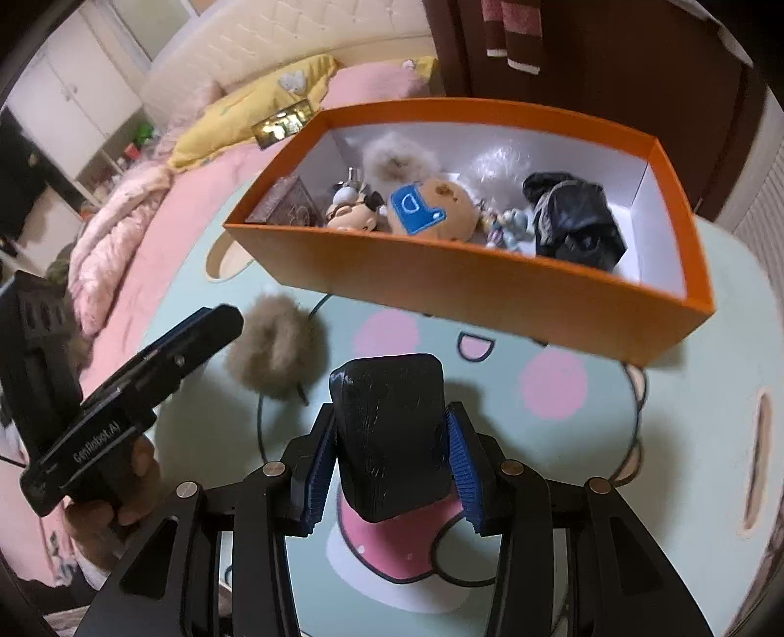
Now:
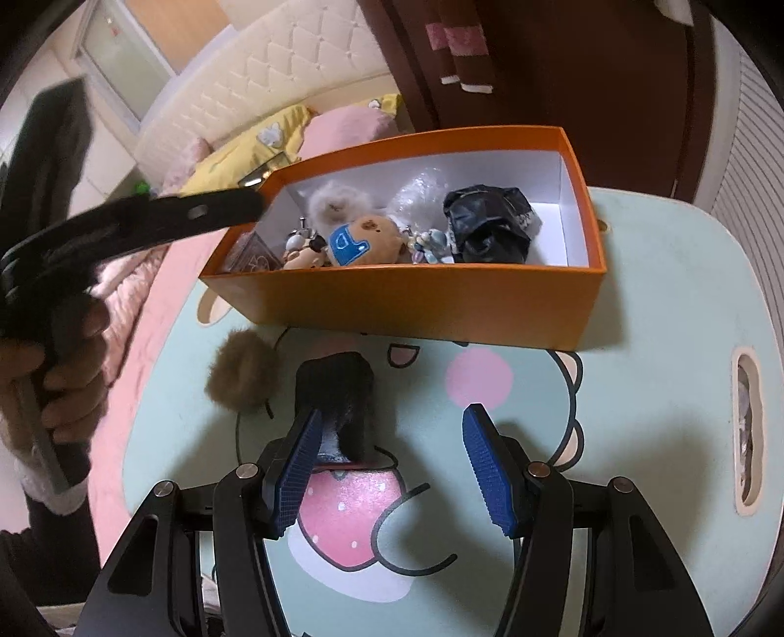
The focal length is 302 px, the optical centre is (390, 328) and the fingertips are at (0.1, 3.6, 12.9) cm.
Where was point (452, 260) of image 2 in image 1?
[534, 248]
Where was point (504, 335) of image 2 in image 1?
[586, 343]
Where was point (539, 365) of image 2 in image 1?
[611, 377]
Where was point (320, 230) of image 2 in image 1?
[374, 186]
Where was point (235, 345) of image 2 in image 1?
[266, 314]
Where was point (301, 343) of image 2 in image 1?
[345, 317]
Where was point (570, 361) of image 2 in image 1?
[639, 377]
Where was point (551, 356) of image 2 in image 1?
[623, 370]
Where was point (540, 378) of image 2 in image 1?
[610, 390]
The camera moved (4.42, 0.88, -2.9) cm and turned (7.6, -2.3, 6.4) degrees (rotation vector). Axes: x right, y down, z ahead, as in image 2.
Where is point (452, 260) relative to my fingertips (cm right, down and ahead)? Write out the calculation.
Same point in image 1: (534, 248)
Lens distortion: too large to triangulate
Depth ≈ 18.0 cm
Right of the camera ≈ 3.8 cm
Down from the camera ≈ -4.2 cm
From the fingertips = (right, down, depth) − fingertips = (3.8, -4.2, 18.0) − (0.1, 3.6, 12.9) = (3.7, -7.8, 5.1) cm
Between the fingers? no
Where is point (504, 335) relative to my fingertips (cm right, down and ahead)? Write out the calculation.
Same point in image 1: (586, 343)
Lens distortion: too large to triangulate
Depth ≈ 14.9 cm
Right of the camera ≈ 5.9 cm
Down from the camera ≈ 0.4 cm
From the fingertips = (right, down, depth) − fingertips = (5.9, 0.4, 14.9) − (0.1, 3.6, 12.9) = (5.8, -3.2, 2.0) cm
Between the fingers? no
